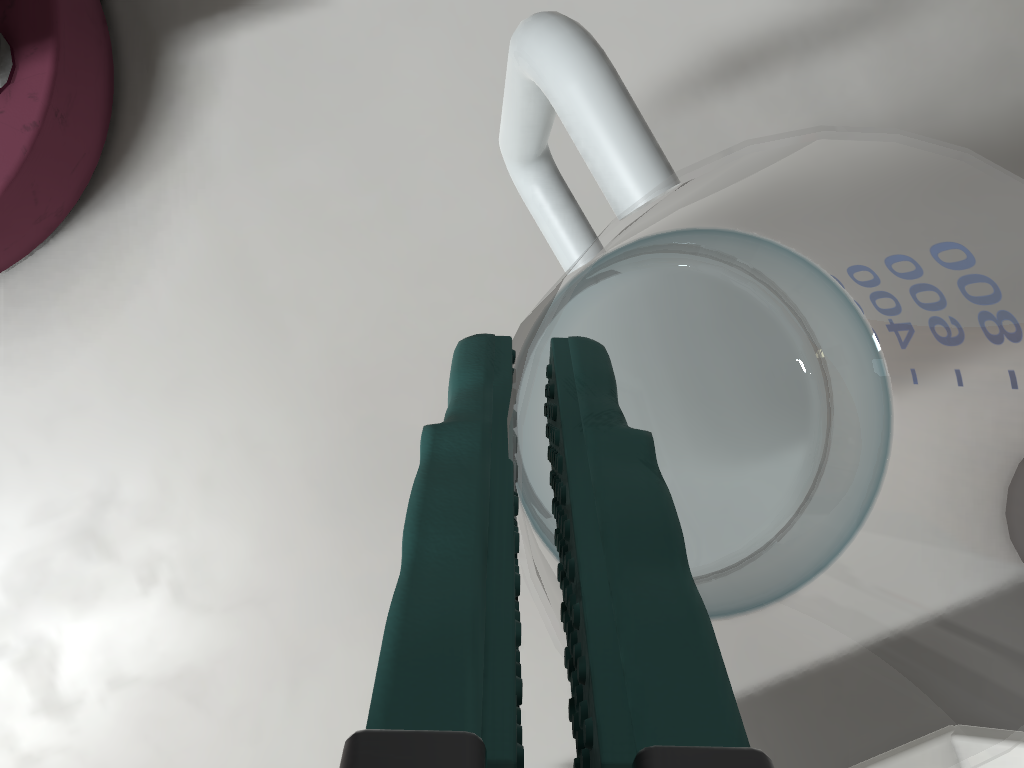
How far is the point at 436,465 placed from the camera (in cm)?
11.9

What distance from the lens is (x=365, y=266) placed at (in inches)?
12.63

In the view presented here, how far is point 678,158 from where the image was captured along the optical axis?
329mm

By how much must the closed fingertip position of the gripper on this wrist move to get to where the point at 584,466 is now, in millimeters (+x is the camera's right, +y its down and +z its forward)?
(7, 14, -47)

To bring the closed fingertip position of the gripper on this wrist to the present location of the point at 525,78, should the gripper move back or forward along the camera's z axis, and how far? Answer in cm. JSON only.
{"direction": "back", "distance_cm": 1.8}

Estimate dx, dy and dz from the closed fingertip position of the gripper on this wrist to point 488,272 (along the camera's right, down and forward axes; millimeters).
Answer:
(-13, -41, 156)

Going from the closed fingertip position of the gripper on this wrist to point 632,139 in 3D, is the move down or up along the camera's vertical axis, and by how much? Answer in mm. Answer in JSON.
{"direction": "up", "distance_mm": 37}

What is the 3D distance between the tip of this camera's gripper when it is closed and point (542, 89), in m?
0.055

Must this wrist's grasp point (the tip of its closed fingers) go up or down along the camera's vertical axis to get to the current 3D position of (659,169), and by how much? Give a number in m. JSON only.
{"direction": "up", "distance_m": 0.033}

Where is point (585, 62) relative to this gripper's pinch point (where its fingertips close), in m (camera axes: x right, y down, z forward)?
(0.008, -0.050, -0.033)

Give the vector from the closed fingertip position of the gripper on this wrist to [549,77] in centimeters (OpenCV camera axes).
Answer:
(0.3, -4.8, -3.1)

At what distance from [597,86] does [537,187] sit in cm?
7.8

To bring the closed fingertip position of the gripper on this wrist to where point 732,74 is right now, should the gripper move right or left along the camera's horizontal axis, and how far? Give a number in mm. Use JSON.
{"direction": "right", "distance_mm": 83}

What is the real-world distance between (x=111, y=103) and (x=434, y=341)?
0.148m

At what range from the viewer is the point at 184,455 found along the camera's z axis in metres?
0.317

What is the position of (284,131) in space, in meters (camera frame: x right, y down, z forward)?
(-0.086, -0.096, 0.318)

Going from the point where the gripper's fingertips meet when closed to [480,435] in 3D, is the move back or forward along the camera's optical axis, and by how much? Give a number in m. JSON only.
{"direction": "back", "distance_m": 0.042}

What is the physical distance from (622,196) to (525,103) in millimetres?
38

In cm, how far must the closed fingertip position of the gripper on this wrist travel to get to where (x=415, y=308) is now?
16.2

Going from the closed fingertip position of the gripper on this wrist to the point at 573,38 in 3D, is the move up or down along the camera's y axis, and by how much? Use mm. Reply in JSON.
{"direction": "up", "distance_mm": 54}
